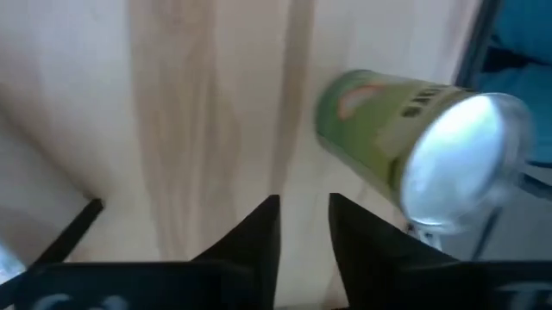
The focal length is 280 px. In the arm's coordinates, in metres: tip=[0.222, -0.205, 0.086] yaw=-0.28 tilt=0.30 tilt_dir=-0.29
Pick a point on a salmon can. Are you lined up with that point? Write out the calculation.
Salmon can: at (428, 137)
Going straight down, the gripper lands at: (250, 138)
Offset right in the picture ≈ 0.060 m
Offset up in the picture ≈ 0.022 m
Picture right, in the arm's axes = (cos(yaw), sin(yaw)) = (cos(-0.28), sin(-0.28)) = (0.961, -0.276)
Picture up, in the arm's axes = (-sin(yaw), cos(yaw)) = (0.276, 0.961)
Move = offset right × picture right + offset up × picture up = 0.060 × (0.961, -0.276) + 0.022 × (0.276, 0.961) = (0.064, 0.005) m
Goal = tip + move = (0.222, -0.205) + (0.064, 0.005) = (0.286, -0.200) m
Length of the move = √(0.064² + 0.005²) = 0.064 m
Lined up (within 0.02 m)? 0.064 ≥ 0.02, so no
